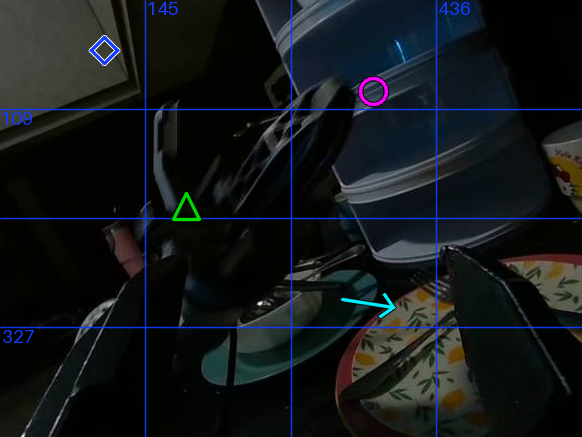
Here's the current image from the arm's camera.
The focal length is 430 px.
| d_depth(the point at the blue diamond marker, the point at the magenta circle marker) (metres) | 0.69 |
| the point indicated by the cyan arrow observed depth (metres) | 0.38 |
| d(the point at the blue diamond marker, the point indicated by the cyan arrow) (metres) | 1.12 |
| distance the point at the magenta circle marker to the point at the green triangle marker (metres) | 0.31 |
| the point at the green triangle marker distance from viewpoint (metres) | 0.21 |
